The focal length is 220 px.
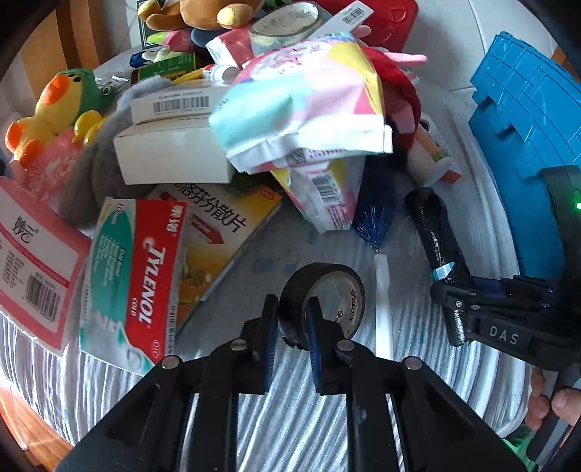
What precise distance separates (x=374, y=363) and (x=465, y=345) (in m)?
0.174

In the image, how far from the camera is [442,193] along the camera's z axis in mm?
218

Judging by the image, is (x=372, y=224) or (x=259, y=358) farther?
(x=372, y=224)

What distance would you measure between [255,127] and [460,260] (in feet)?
0.585

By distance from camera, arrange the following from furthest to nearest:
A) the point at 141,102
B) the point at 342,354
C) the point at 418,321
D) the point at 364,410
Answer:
the point at 418,321
the point at 141,102
the point at 342,354
the point at 364,410

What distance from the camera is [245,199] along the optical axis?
0.476ft

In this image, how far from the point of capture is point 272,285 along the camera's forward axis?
151 mm

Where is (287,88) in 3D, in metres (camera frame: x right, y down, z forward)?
(-0.001, -0.059, 0.068)

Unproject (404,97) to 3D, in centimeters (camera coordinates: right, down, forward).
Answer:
(8.7, -11.3, 12.5)

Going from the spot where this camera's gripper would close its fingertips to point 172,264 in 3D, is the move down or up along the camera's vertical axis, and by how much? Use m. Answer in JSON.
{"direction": "up", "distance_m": 0.025}

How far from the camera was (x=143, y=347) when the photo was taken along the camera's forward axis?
0.297 ft

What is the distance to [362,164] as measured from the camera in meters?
0.146

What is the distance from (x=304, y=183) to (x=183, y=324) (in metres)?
0.117

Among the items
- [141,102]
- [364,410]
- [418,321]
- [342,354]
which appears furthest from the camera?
[418,321]

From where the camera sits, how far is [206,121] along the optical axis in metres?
0.098

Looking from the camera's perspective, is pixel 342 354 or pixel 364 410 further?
pixel 342 354

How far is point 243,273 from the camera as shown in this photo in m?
0.151

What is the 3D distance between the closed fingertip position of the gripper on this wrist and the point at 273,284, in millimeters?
25

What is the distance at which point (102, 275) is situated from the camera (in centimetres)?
9.8

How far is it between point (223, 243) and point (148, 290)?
0.055m

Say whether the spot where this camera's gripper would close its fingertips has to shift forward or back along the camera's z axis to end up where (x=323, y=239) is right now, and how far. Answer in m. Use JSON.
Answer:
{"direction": "forward", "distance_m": 0.039}

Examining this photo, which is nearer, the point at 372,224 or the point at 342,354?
the point at 342,354

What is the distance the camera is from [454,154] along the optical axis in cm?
26.3

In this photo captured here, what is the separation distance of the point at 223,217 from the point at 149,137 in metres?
0.070

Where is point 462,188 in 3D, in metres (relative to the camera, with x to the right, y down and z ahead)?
(0.237, -0.080, 0.232)

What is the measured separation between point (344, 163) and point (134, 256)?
0.425 feet

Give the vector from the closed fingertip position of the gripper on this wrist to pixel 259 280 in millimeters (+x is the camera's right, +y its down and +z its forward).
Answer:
(-21, -11, 20)
